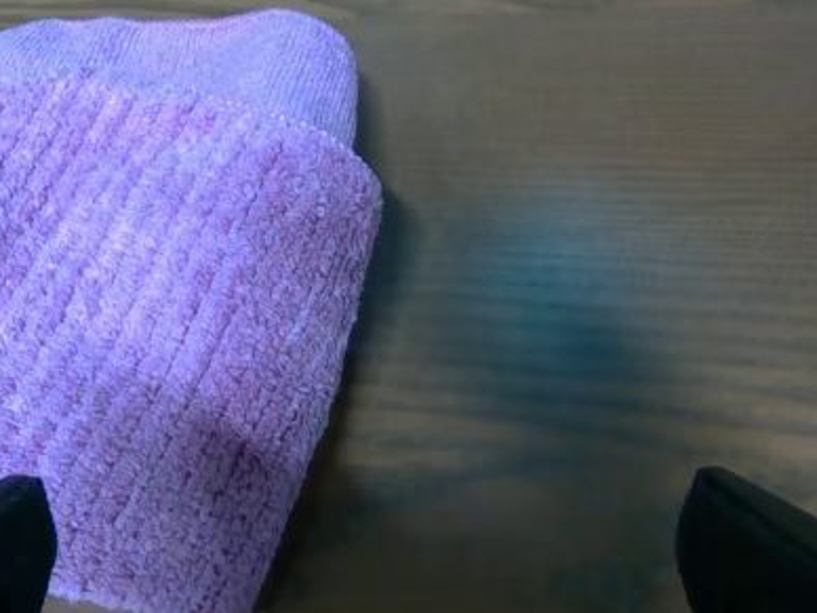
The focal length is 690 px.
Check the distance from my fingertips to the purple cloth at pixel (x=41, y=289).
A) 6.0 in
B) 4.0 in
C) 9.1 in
B) 4.0 in
